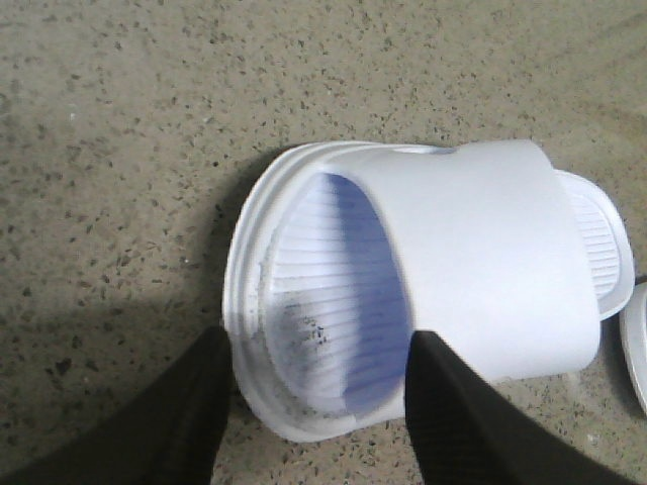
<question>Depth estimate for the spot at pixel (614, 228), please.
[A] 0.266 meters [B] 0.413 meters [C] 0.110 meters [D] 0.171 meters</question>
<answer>[A] 0.266 meters</answer>
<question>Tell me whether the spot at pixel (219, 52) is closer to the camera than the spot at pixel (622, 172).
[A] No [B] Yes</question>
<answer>[B] Yes</answer>
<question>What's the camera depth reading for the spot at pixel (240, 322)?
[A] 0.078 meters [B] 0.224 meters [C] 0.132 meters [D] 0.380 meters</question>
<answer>[C] 0.132 meters</answer>
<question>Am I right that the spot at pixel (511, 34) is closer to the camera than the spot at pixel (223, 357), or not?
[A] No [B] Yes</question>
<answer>[A] No</answer>
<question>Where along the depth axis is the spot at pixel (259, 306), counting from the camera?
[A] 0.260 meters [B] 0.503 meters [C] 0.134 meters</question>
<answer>[C] 0.134 meters</answer>
